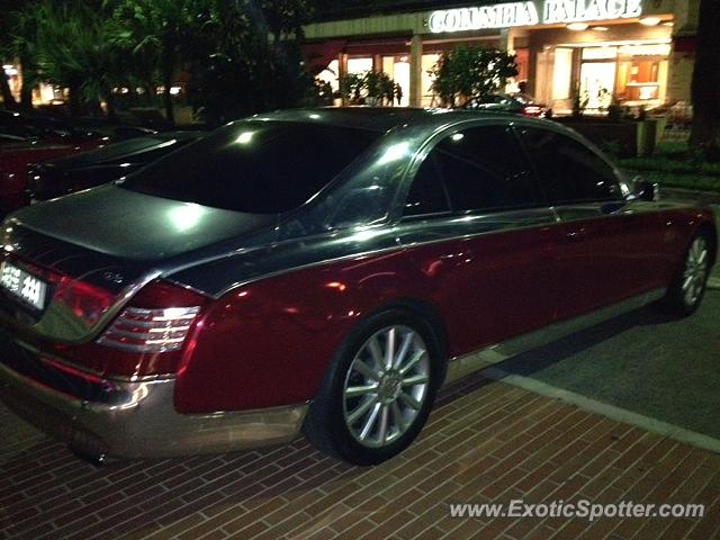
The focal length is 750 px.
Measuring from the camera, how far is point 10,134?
9.94 metres

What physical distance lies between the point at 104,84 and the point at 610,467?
1591 centimetres

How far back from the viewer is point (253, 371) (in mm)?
3094

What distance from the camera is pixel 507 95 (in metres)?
24.2

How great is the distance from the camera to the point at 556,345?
5367mm

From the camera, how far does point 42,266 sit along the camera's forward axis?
3.16m

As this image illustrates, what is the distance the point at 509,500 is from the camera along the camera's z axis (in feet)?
11.1

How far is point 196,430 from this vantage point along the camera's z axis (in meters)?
3.01

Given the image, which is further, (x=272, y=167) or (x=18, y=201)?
(x=18, y=201)

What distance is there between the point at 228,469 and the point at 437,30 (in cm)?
3069

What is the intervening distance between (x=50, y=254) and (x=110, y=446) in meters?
0.86

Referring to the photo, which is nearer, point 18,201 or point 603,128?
point 18,201

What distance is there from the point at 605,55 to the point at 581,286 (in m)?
29.0

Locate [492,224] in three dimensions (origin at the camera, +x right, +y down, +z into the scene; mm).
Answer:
(716, -247, 4070)

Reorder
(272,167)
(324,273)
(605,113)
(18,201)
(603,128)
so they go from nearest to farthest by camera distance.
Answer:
(324,273) < (272,167) < (18,201) < (603,128) < (605,113)

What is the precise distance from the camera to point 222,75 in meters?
13.0

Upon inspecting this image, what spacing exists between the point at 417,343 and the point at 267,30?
10.7 meters

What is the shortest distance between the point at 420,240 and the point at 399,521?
1314 millimetres

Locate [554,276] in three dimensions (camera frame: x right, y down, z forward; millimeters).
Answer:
(1158, 37, 4484)

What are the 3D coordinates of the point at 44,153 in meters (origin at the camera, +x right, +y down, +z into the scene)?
(-3.52, -1.30, 8.38)

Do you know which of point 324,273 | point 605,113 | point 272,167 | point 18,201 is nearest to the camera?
point 324,273

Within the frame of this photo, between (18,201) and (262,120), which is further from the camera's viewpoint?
(18,201)

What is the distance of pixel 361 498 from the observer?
3.37m
